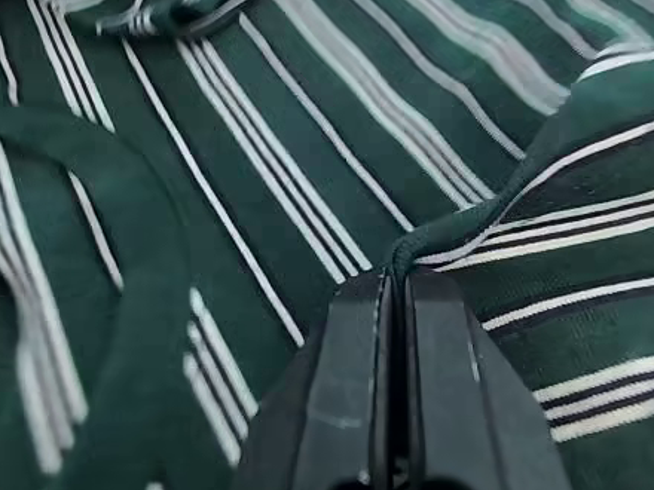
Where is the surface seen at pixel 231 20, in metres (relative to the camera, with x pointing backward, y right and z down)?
(-0.185, -0.036, -0.086)

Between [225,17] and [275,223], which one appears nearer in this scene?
[275,223]

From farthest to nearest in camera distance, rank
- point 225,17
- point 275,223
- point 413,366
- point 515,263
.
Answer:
point 225,17
point 275,223
point 515,263
point 413,366

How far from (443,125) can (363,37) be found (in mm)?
50

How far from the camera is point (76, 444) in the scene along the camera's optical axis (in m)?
0.116

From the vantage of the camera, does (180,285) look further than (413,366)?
Yes

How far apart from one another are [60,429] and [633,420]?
0.426 ft

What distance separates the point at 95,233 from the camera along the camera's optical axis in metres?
0.138

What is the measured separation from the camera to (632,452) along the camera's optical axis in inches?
2.78

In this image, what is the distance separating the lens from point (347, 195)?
5.14 inches

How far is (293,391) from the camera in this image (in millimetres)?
63

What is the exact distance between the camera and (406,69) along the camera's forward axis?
0.150 metres

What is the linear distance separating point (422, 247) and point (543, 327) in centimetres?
3.1

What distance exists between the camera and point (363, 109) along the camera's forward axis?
0.147m

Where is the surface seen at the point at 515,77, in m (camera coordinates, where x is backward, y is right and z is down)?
(-0.137, 0.058, -0.052)

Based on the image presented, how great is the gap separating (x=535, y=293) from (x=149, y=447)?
9.6 cm

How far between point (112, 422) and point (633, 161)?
136 mm

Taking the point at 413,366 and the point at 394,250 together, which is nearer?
the point at 413,366

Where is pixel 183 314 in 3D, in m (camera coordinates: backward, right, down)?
(-0.122, -0.037, 0.018)

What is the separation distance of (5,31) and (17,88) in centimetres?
3.9

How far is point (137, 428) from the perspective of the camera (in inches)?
4.48

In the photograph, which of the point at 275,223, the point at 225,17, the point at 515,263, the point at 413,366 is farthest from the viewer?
the point at 225,17

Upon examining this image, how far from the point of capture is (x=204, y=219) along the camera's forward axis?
133 mm
